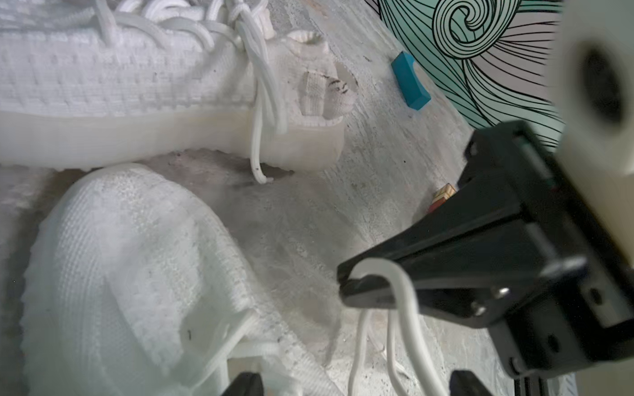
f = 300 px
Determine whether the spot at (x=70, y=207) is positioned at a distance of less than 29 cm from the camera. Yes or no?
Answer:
Yes.
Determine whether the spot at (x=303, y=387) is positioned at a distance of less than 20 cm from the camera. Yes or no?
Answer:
Yes.
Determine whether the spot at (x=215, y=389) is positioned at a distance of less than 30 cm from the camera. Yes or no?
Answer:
Yes.
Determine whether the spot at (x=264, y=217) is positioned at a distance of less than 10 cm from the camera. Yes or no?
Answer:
No.
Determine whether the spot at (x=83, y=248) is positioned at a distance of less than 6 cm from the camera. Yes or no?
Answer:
No.
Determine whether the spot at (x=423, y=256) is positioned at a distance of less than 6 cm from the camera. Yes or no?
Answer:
No.
